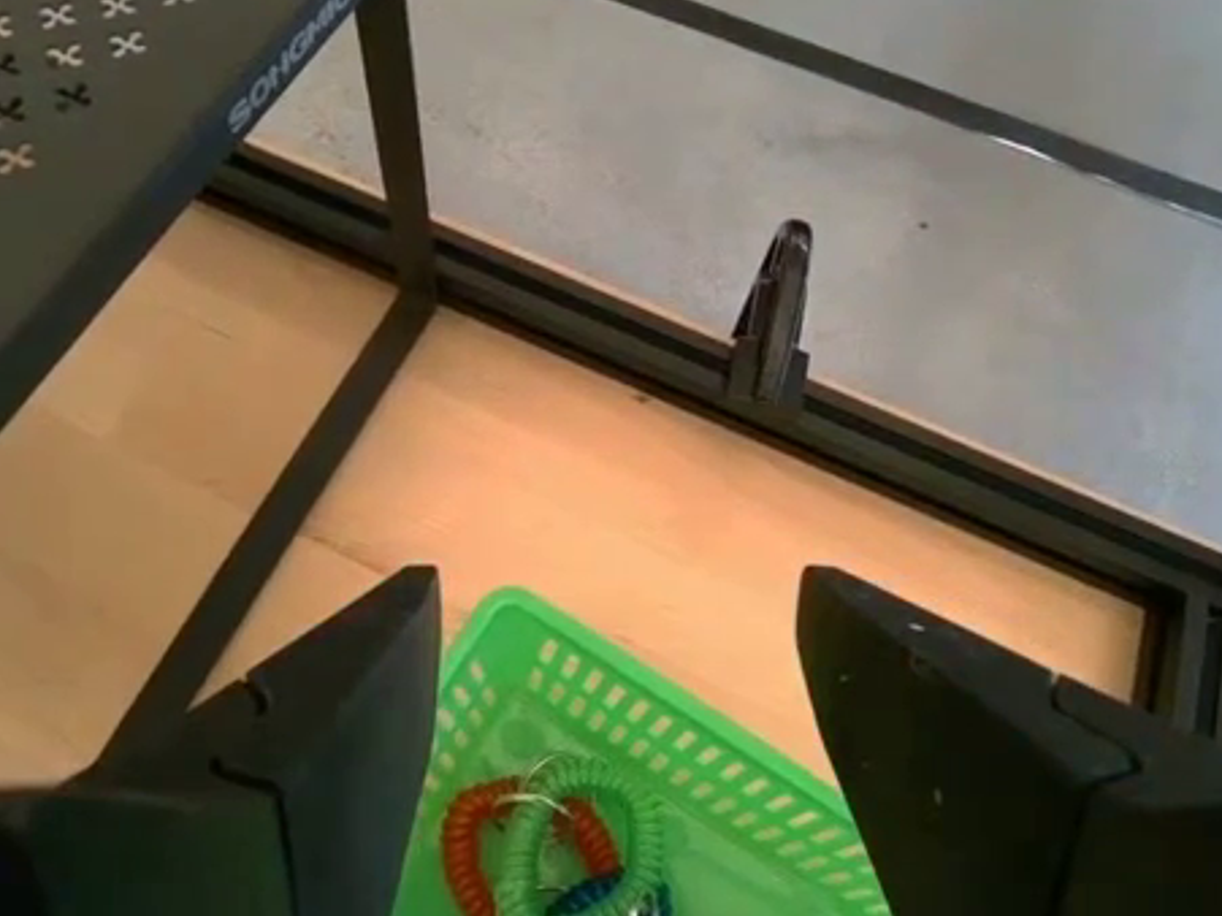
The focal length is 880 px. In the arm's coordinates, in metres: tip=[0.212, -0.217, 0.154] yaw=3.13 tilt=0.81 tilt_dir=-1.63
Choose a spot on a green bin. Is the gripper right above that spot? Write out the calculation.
Green bin: at (619, 771)
Spot straight below the gripper: (558, 763)
Offset right in the image ≈ 0.017 m
Offset up in the image ≈ -0.002 m
Image right, in the arm's axes = (cos(yaw), sin(yaw)) = (cos(3.13), sin(3.13)) = (-1.000, 0.012)
Image up, in the arm's axes = (-sin(yaw), cos(yaw)) = (-0.012, -1.000)
Move = offset right * image right + offset up * image up = 0.017 * (-1.000, 0.012) + (-0.002) * (-0.012, -1.000) = (-0.017, 0.002) m
Goal = tip + move = (0.212, -0.217) + (-0.017, 0.002) = (0.195, -0.215) m
Length of the move = sqrt((-0.017)^2 + 0.002^2) = 0.017 m
Lined up (within 0.02 m)? 0.017 < 0.02, so yes
